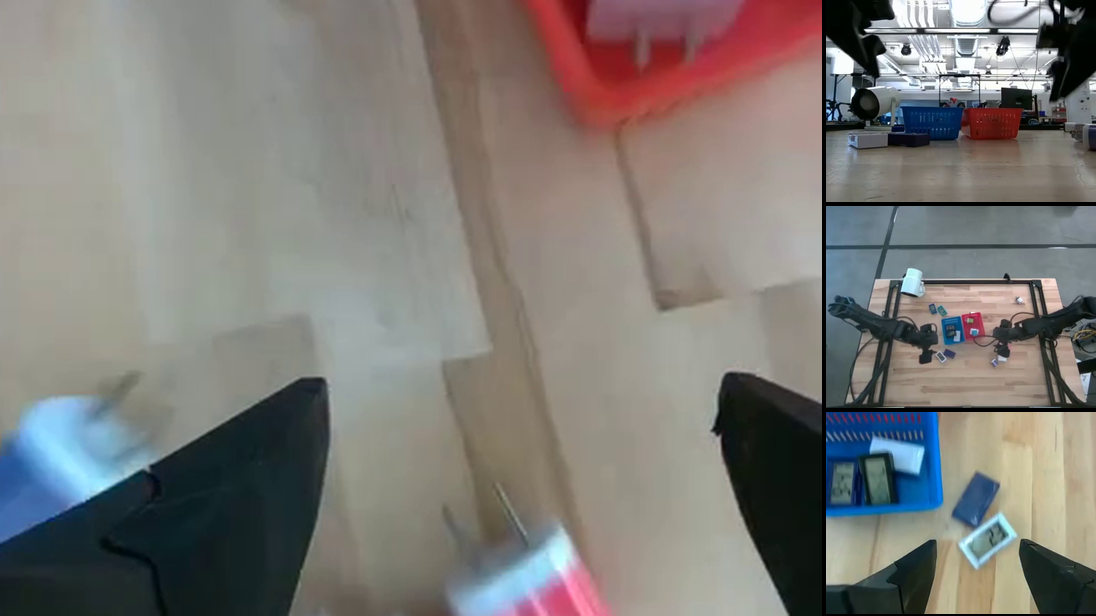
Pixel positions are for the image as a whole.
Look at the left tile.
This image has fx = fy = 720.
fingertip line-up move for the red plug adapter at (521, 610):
left by 0.1 centimeters / down by 5.7 centimeters
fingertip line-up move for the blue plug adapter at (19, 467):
left by 11.1 centimeters / down by 3.4 centimeters
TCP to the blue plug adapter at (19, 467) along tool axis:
3.7 centimeters
